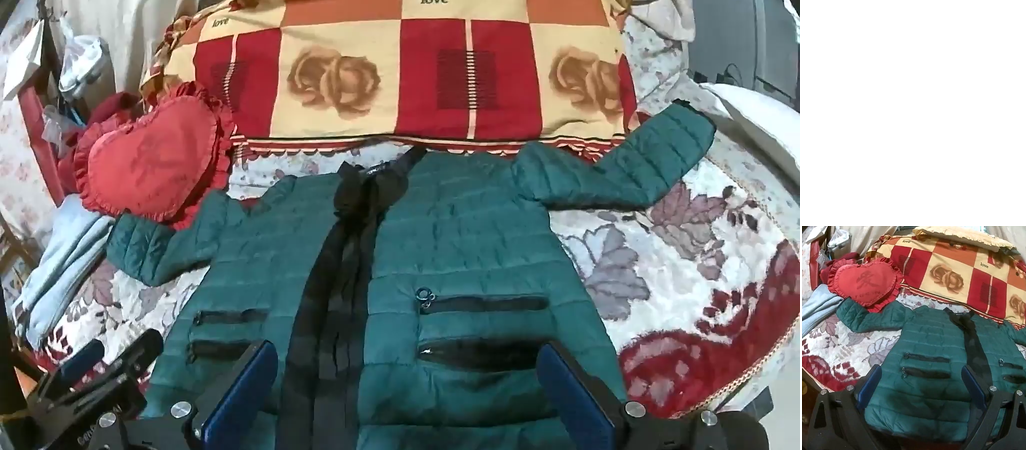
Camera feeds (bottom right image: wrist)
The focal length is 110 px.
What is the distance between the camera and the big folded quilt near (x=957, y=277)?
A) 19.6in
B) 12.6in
A) 19.6in
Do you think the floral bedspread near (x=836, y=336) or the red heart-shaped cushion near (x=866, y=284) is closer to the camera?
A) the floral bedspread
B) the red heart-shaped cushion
A) the floral bedspread
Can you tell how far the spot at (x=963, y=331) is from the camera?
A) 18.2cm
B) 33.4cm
B) 33.4cm
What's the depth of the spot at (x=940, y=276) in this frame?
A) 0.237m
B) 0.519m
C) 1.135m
B) 0.519m
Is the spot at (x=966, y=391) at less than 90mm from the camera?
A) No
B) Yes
A) No
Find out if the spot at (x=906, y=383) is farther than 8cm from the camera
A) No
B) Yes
B) Yes
